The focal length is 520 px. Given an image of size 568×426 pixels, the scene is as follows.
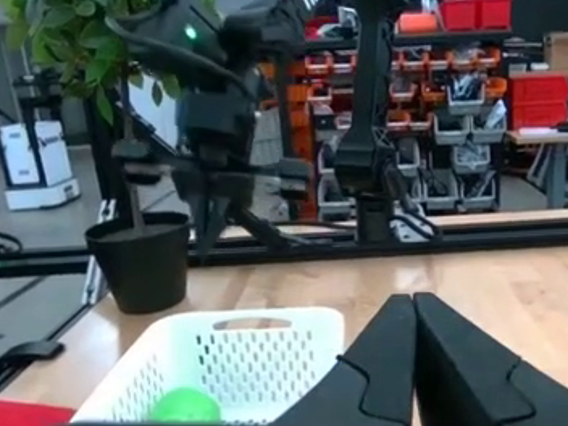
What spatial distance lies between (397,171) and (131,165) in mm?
355

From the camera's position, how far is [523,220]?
29.00 inches

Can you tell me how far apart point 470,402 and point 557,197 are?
8.025 ft

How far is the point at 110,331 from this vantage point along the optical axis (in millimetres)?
571

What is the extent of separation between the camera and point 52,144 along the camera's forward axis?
3.77m

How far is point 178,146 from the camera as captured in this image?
1.582 ft

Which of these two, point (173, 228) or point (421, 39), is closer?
point (173, 228)

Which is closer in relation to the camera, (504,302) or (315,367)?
(315,367)

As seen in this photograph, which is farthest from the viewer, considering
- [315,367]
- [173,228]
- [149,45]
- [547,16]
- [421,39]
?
[547,16]

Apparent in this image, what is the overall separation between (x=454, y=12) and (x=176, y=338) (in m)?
1.92

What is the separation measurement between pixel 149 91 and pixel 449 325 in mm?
537

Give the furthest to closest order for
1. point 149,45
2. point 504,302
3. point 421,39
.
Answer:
point 421,39
point 504,302
point 149,45

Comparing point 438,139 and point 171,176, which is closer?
point 171,176

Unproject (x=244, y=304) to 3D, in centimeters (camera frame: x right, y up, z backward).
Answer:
(-4.2, -10.3, -59.9)

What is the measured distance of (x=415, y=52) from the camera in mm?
2062

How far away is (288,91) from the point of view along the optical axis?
2.33 meters

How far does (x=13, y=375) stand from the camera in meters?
0.51

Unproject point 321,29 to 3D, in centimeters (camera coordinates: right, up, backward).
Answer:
(16.5, 76.8, -221.4)

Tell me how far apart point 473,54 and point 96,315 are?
182.6 centimetres

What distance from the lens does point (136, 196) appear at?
2.043 feet

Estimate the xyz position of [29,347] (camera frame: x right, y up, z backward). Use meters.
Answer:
(-0.243, -0.131, -0.543)

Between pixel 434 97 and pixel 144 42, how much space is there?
1.79 m

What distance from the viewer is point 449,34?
1.95 meters
